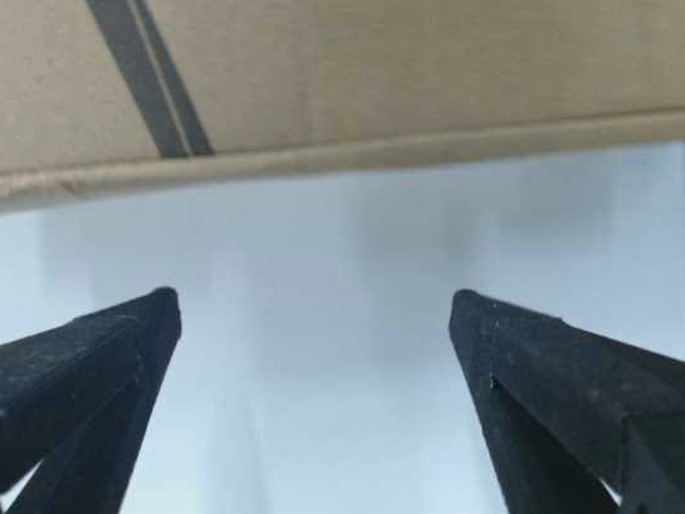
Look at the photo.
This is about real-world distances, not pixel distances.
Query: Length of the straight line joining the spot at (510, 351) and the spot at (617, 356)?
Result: The distance is about 1.7 cm.
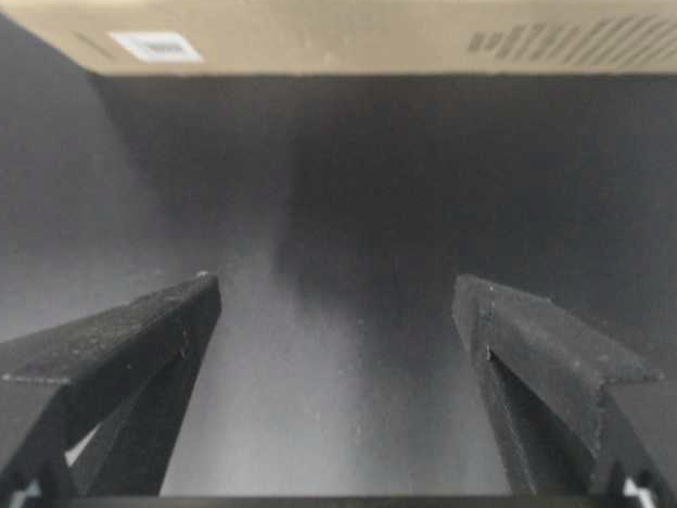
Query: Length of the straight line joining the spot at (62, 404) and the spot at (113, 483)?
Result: The distance is about 3.6 cm.
